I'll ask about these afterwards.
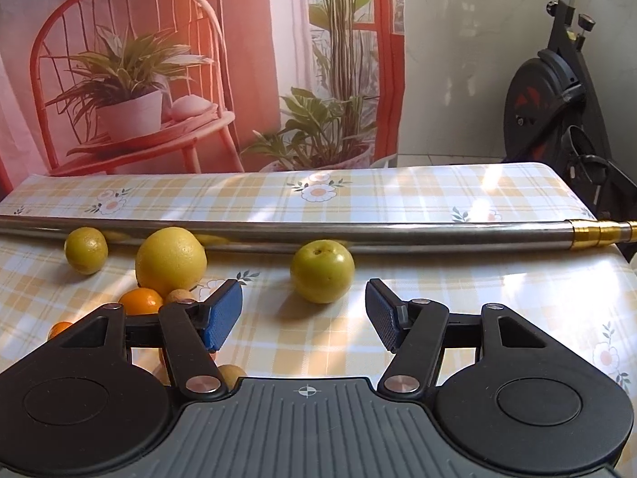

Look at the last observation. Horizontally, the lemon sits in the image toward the left.
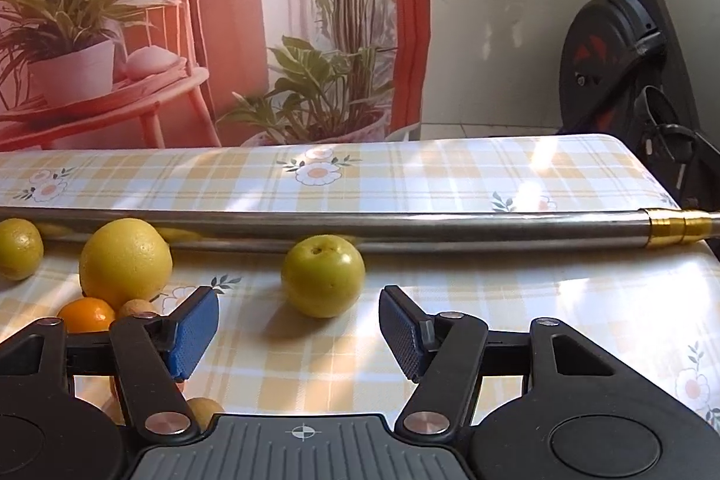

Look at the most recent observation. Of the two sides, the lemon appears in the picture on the left.
